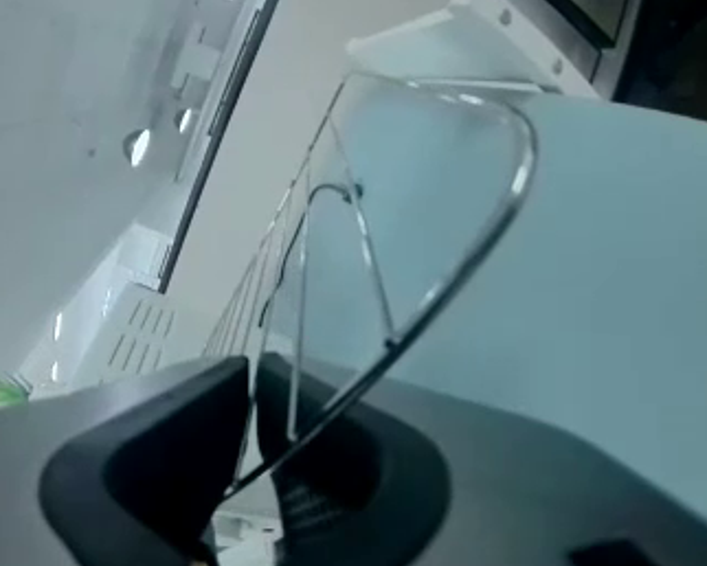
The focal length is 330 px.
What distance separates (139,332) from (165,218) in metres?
6.08

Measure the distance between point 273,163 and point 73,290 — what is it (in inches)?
161.02

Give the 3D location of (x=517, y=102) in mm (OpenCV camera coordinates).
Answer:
(153, -147, 263)

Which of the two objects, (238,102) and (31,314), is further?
(31,314)

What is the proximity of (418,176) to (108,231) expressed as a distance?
5.36 m

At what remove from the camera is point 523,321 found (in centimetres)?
22.5

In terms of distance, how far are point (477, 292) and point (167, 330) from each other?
337 millimetres

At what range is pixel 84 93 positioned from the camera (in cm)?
279.2

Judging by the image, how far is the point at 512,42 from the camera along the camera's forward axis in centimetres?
19.7

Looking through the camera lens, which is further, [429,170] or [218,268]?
[218,268]

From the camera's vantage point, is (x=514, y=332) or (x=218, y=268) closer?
(x=514, y=332)

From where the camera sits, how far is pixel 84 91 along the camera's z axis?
276.1 centimetres

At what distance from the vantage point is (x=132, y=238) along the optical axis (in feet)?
15.92

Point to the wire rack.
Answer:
[470, 240]

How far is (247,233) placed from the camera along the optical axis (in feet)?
2.53

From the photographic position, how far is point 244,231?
767 mm

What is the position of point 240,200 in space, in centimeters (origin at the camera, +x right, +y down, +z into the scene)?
(-25.9, -18.7, 72.0)

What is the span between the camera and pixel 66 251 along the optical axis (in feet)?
10.98
